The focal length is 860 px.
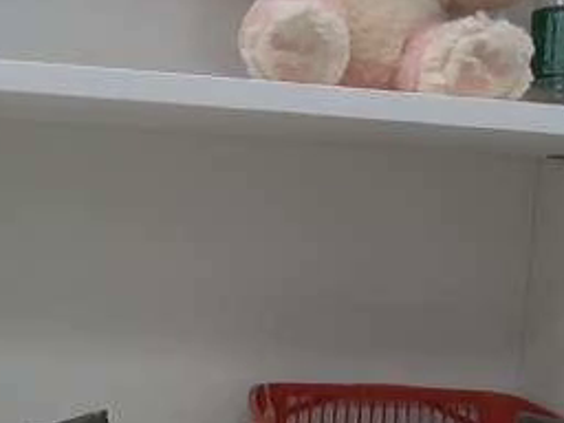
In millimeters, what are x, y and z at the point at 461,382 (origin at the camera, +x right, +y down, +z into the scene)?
(163, 155, 779)

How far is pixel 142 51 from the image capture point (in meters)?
0.739

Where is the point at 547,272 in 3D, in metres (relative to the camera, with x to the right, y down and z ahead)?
(0.229, 0.052, 0.744)

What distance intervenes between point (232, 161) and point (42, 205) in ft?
0.545

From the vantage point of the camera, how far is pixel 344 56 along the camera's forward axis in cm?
54.6

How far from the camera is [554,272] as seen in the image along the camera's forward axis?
734mm

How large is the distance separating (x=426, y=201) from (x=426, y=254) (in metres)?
0.047

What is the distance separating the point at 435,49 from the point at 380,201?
0.228m

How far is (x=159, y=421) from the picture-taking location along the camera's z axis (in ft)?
2.451

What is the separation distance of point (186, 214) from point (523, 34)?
327 millimetres

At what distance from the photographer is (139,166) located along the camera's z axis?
0.741 meters

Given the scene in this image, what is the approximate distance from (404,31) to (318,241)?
0.220 meters

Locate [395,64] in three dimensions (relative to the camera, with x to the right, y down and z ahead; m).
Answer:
(0.080, -0.104, 0.612)

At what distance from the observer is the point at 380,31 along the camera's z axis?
0.610 metres

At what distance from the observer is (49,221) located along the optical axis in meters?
0.733

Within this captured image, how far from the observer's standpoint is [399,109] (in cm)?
52.1

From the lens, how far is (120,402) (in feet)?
2.436
